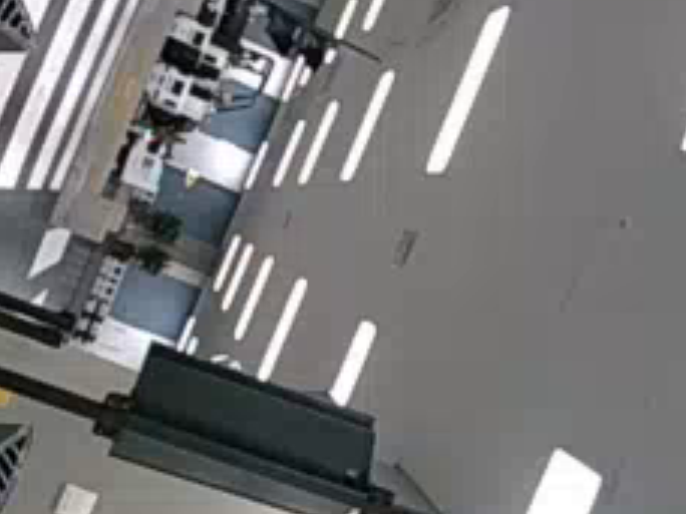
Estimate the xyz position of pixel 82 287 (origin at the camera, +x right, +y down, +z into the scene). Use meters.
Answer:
(-4.129, 0.482, 9.954)

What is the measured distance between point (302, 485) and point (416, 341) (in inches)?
83.36

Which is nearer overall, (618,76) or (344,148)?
(618,76)

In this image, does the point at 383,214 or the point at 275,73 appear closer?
the point at 383,214

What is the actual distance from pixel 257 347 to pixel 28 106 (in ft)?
13.473

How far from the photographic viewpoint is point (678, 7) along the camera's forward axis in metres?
2.797

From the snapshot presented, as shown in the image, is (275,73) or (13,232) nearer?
(13,232)

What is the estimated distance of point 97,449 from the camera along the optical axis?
7.471 ft

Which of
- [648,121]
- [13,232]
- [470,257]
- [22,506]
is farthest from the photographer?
[13,232]

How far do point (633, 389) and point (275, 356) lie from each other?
4.485 meters

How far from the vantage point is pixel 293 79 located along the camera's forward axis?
1144.9 cm

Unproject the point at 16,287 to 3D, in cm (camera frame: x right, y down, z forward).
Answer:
(-289.5, 27.1, 549.9)

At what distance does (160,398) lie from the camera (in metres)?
1.722

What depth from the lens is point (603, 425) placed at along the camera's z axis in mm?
2302

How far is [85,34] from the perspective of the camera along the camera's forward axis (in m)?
4.362

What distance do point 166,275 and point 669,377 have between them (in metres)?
10.338

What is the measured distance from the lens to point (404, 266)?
438.1cm

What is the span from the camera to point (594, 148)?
296.0 centimetres

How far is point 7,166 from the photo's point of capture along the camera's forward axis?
12.512ft

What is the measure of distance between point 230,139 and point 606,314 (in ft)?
32.539

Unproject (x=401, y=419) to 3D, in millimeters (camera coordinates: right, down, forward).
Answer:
(305, 880, 3608)

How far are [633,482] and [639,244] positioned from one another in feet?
2.779

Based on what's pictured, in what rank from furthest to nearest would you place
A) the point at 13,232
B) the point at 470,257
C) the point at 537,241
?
the point at 13,232 > the point at 470,257 > the point at 537,241
